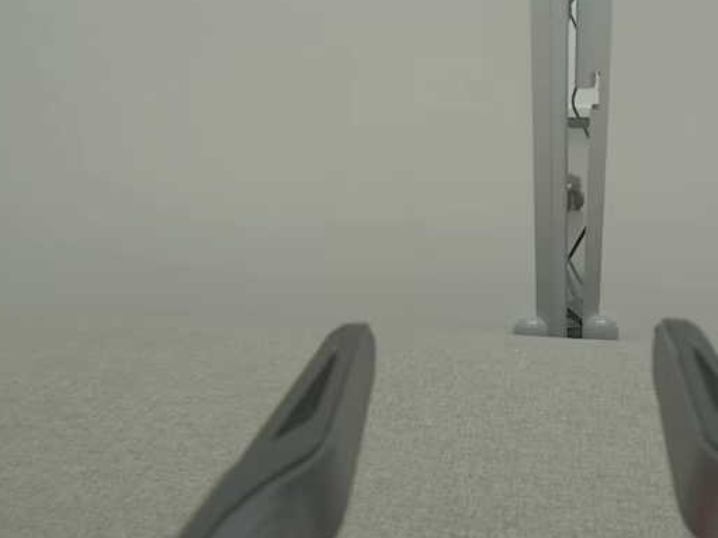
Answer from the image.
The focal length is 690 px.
**Depth to the spot at (x=77, y=129), please.**
81.3cm

**how far past the spot at (x=415, y=496) is the spot at (x=708, y=28), depth-wise**
27.6cm

**How far is the spot at (x=45, y=52) from me, looking through this camera?**
79.0cm

**Tell me which of the spot at (x=606, y=512) and the spot at (x=322, y=44) sits nearer to the lens.**
The spot at (x=606, y=512)

**How far into the scene is the spot at (x=238, y=173), counting from the camera?**
77.5cm

